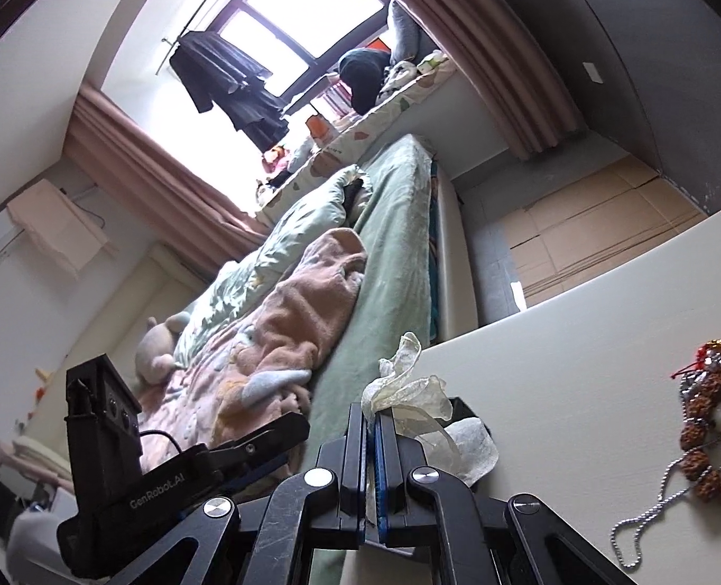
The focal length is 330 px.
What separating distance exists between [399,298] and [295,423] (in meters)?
0.371

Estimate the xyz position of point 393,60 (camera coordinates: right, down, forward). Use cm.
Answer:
(18.7, -140.5, 159.1)

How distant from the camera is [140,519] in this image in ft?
0.298

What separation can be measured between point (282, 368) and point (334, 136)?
1.585 meters

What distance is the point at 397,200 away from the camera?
0.823 m

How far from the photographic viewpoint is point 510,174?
144.0 centimetres

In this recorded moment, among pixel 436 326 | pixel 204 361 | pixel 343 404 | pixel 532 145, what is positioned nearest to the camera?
pixel 343 404

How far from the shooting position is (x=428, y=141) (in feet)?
4.938

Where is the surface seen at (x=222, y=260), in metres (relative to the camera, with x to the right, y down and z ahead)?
(-0.966, -0.242, 2.141)

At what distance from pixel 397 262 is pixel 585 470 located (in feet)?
1.583

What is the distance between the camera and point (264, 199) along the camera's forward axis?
209.9 cm

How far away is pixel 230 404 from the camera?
0.399 metres

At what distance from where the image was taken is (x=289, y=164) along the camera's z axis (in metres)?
2.203

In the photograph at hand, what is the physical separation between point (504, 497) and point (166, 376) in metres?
1.456

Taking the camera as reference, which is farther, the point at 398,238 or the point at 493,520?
the point at 398,238

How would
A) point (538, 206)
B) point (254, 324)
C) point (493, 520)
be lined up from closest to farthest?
point (493, 520) → point (254, 324) → point (538, 206)

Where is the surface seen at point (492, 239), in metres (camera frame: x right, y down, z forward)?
(0.514, -0.216, 1.200)

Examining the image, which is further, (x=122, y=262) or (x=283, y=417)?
(x=122, y=262)

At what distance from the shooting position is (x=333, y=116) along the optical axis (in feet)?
7.288

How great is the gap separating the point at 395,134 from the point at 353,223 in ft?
2.930

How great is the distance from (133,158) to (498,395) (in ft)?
7.641

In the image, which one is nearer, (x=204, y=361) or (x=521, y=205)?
(x=204, y=361)

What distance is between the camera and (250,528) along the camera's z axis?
0.059 meters
